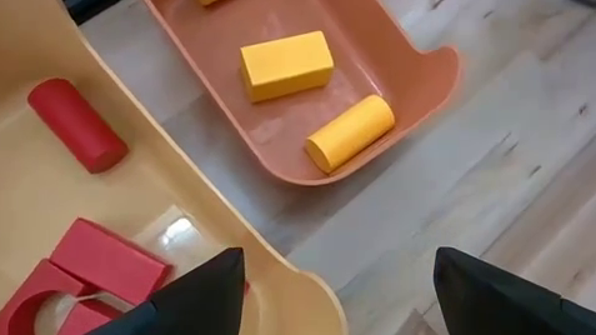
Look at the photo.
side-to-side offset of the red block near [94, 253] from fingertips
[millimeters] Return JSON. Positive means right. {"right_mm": -133}
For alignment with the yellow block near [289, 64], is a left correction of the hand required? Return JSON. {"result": true}
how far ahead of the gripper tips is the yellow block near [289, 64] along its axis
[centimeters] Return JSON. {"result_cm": 19.7}
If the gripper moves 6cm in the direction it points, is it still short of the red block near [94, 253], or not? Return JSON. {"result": true}
